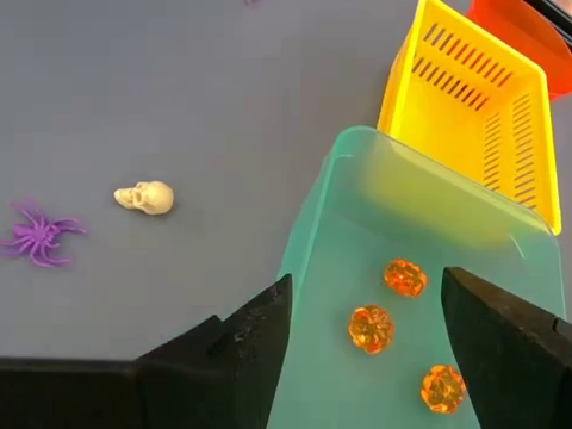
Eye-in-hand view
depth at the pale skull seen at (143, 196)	18.2 cm
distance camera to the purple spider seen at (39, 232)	16.8 cm
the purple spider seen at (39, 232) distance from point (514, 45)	41.6 cm
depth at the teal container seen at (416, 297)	21.8 cm
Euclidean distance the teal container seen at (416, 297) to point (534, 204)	9.3 cm
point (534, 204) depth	22.1 cm
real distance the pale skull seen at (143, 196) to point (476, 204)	16.2 cm
